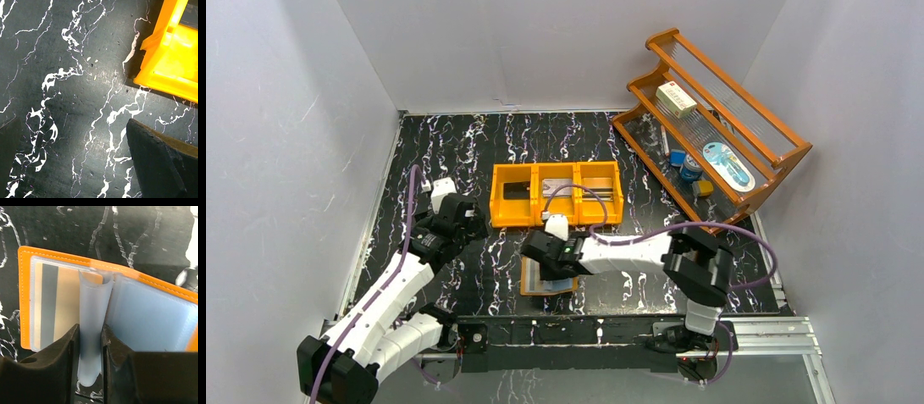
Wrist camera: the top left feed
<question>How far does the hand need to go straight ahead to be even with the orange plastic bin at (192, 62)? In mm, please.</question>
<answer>124 millimeters more.</answer>
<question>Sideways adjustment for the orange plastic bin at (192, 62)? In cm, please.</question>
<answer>17.2 centimeters right, more or less.</answer>
